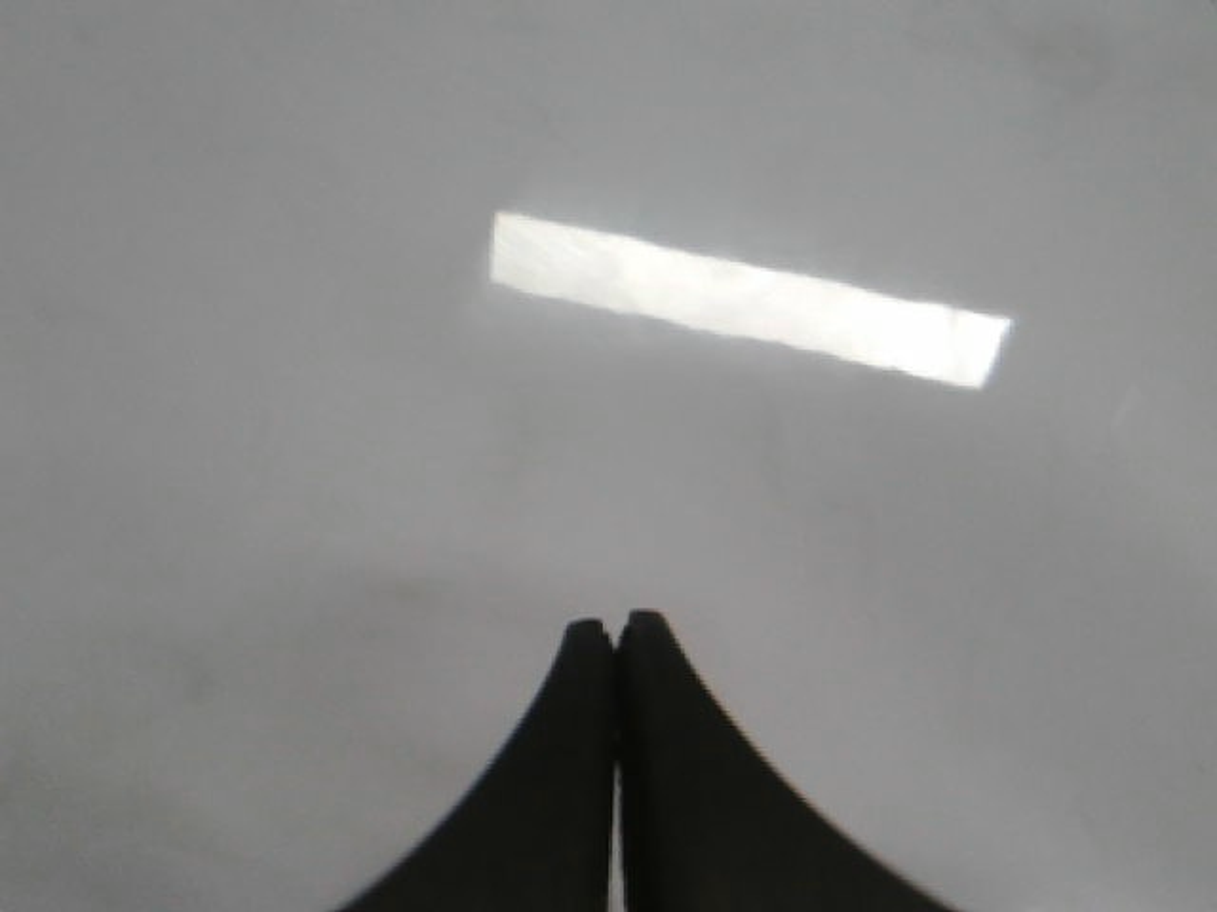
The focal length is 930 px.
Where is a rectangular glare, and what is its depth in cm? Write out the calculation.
Pixel: (742, 293)
Edges: (489, 246), (999, 356)
Apparent span = sqrt((999 - 489)^2 + (356 - 246)^2) = 522 px
Real span: about 12.0 cm
Depth = focal length * real span / apparent span = 930 * 12.0 / 522 = 21.4 cm
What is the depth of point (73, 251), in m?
0.218
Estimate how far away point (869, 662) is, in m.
0.195
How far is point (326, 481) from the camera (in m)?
0.202
